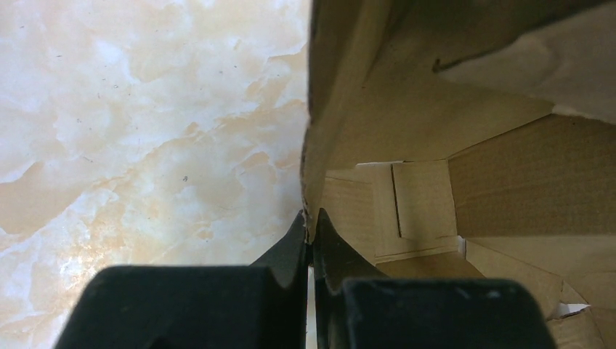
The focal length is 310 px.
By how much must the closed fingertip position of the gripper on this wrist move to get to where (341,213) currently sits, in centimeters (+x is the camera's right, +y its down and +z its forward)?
(1.5, 0.1, 1.9)

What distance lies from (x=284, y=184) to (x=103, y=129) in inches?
3.63

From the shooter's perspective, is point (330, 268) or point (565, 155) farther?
point (565, 155)

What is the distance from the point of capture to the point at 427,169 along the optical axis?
18.2 centimetres

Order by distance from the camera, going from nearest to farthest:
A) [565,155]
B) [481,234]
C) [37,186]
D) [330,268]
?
[330,268] → [565,155] → [37,186] → [481,234]

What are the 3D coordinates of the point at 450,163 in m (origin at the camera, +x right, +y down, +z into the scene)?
(0.079, -0.007, 0.182)

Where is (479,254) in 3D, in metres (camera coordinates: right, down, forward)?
(0.095, 0.046, 0.178)

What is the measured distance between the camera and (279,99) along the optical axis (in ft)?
0.563

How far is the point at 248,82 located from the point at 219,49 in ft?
0.076

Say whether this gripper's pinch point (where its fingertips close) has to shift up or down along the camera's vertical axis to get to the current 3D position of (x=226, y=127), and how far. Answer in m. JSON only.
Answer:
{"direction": "up", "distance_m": 0.044}

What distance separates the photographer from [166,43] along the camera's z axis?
0.162 m

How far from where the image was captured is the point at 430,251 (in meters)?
0.179

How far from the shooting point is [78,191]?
0.146 m

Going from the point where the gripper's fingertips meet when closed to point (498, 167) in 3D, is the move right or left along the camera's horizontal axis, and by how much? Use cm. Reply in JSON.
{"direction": "right", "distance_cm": 9.0}

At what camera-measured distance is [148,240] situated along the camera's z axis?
0.150 metres

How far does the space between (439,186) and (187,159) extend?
0.458ft

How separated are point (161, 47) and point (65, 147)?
0.221 ft

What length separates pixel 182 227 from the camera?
154 millimetres

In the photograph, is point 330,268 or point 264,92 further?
point 264,92

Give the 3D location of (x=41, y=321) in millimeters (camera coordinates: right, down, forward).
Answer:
(-120, 65, 137)

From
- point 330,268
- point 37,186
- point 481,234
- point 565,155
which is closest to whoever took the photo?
point 330,268

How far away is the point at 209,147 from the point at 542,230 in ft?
0.527

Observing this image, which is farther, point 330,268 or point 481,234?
point 481,234

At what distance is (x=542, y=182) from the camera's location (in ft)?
0.434

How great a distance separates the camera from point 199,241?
0.155 m

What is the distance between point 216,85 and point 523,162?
0.503 feet

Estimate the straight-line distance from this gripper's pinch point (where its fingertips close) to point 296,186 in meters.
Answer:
0.025
